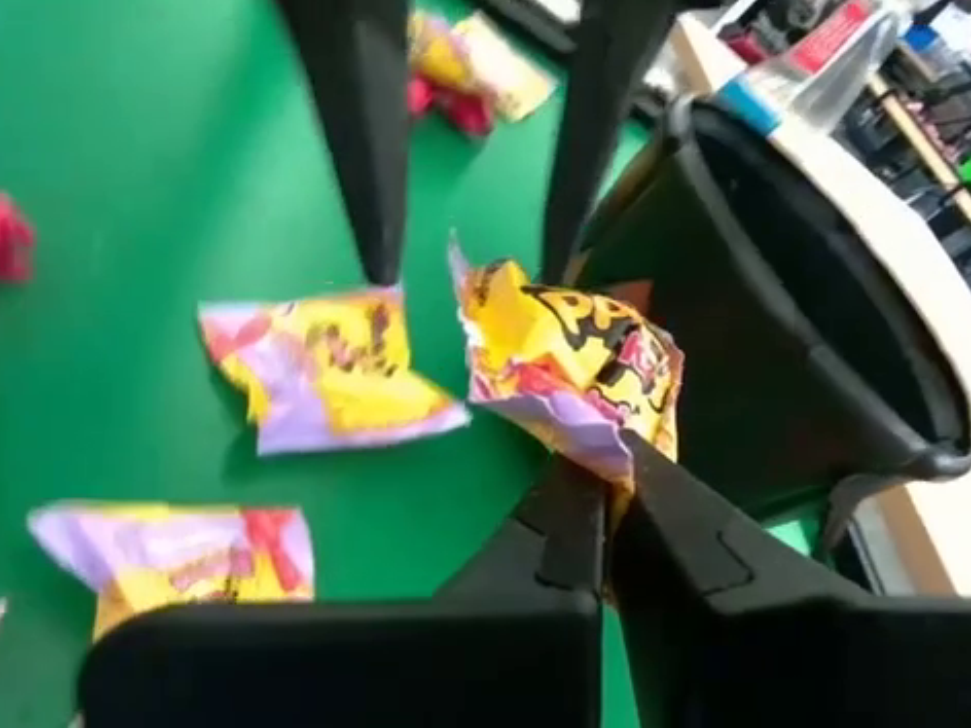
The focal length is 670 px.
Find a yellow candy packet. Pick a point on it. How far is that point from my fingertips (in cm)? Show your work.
Where the fingertips would meet: pixel (595, 469), depth: about 10.9 cm
Yellow candy packet: pixel (157, 554), depth: about 16.7 cm
Ahead = object depth - fingertip depth = 16.7 - 10.9 = 5.8 cm
Right of the fingertips: about -10.4 cm
Down from the fingertips: about 3.1 cm
Total distance = sqrt(ahead^2 + right^2 + down^2) = sqrt(5.8^2 + (-10.4)^2 + 3.1^2) = 12.3 cm
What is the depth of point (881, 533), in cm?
46.8
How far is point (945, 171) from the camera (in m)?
3.13
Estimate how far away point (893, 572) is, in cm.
44.5
